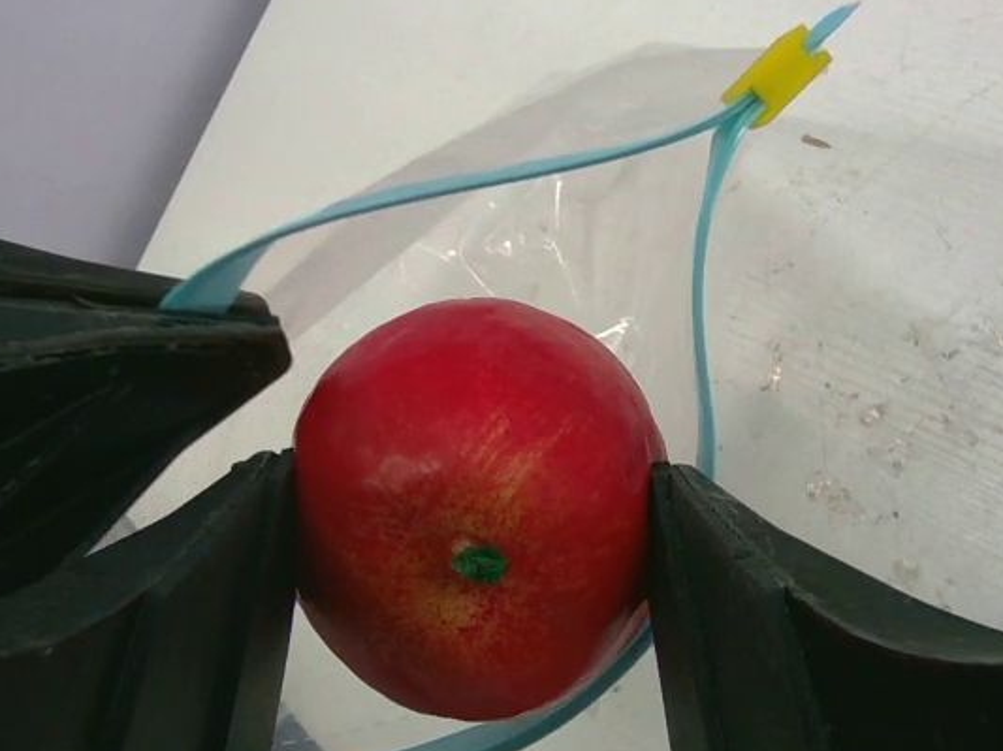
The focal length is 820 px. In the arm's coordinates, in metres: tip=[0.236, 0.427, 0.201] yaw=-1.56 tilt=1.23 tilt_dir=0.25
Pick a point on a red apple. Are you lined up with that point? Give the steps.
Red apple: pixel (477, 447)
Going straight down, the gripper lands at: (474, 475)
Offset right in the image: about 0.014 m
Offset up in the image: about 0.000 m
Image right, in the arm's axes = (cos(yaw), sin(yaw)) = (cos(-1.56), sin(-1.56)) = (0.011, -1.000)
Image up, in the arm's axes = (-sin(yaw), cos(yaw)) = (1.000, 0.011)
Move = offset right * image right + offset up * image up = 0.014 * (0.011, -1.000) + 0.000 * (1.000, 0.011) = (0.000, -0.014) m
New position = tip + move = (0.236, 0.427) + (0.000, -0.014) = (0.236, 0.413) m
Distance to move = sqrt(0.000^2 + (-0.014)^2) = 0.014 m
Lined up (within 0.02 m)? 0.014 < 0.02, so yes
